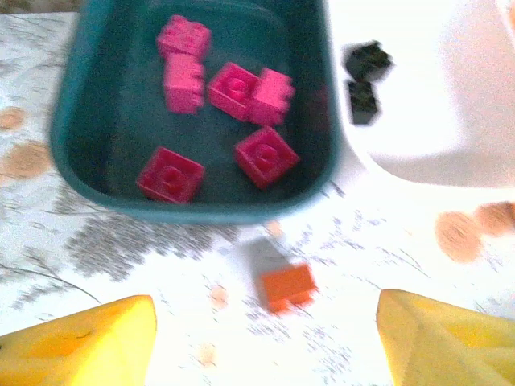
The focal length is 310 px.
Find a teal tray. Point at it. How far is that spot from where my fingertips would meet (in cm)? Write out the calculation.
Where the fingertips would meet: at (266, 308), depth ≈ 9.4 cm
Teal tray: at (192, 211), depth ≈ 16.1 cm
Ahead = object depth - fingertip depth = 16.1 - 9.4 = 6.7 cm
Right of the fingertips ≈ -3.6 cm
Down from the fingertips ≈ -2.5 cm
Straight-line distance = √(ahead² + right² + down²) = √(6.7² + (-3.6)² + (-2.5)²) = 8.0 cm
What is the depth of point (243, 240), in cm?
22.6
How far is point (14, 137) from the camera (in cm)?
22.7
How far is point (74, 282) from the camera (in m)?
0.199
